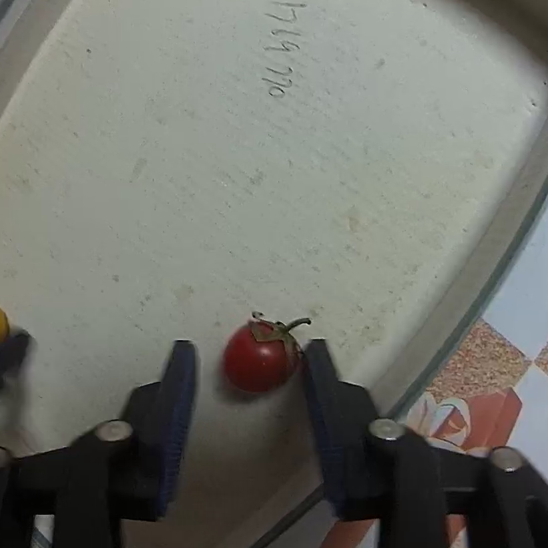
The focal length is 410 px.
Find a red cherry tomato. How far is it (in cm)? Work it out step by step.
Position in the image: (263, 356)
Edges: (252, 392), (271, 321)
Span in pixels = √((271 − 252)² + (392 − 321)²) = 73 px
Real span ≈ 2.3 cm
Depth = focal length × real span ÷ span in pixels = 410 × 2.3 ÷ 73 = 12.9 cm
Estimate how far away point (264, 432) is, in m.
0.13
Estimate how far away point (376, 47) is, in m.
0.12
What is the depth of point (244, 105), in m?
0.13
